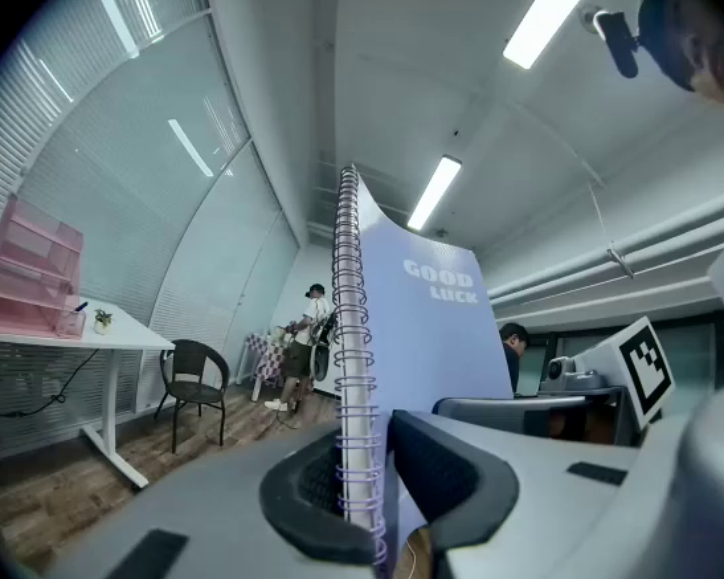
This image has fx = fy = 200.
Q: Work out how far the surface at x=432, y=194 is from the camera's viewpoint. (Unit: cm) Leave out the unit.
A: 197.2
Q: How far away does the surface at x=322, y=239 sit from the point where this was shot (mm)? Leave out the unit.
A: 3717
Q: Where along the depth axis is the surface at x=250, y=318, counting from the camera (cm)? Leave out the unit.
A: 248.1
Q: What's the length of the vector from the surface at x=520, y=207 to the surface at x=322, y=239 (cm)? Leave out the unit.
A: 322.4
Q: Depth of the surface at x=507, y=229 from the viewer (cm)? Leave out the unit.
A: 248.7
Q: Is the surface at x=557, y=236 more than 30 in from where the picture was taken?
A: Yep.
